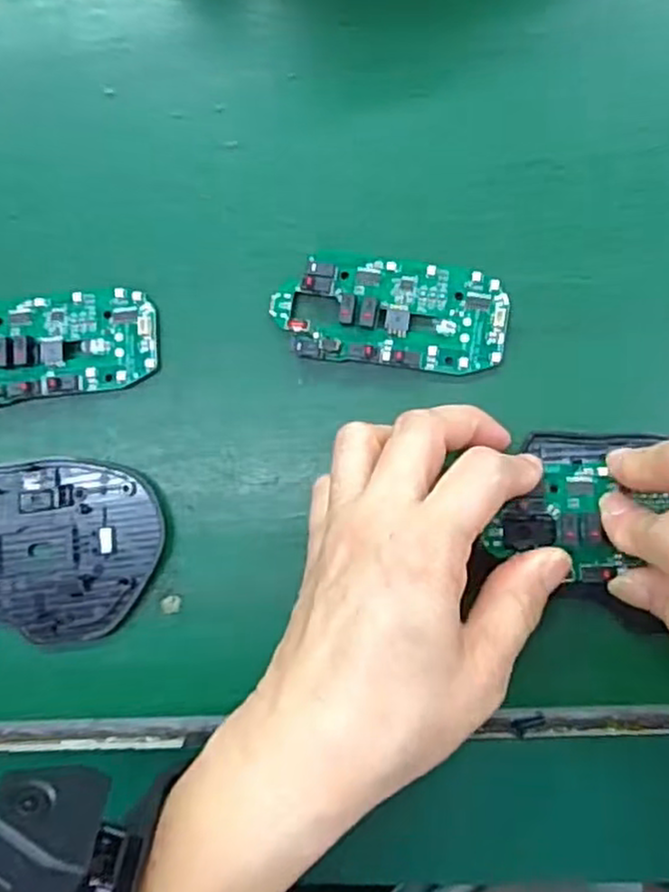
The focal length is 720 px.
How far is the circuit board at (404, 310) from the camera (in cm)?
30.1
